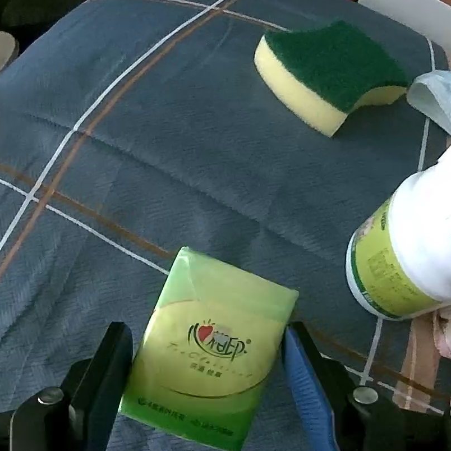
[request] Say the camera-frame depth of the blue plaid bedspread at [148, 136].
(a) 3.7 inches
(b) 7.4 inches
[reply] (b) 7.4 inches
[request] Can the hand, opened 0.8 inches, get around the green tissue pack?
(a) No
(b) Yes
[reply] (a) No
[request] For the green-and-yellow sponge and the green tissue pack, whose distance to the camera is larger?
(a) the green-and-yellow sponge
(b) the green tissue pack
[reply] (a) the green-and-yellow sponge
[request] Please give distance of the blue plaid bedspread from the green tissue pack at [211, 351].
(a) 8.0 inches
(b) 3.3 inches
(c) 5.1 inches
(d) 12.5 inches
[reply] (c) 5.1 inches
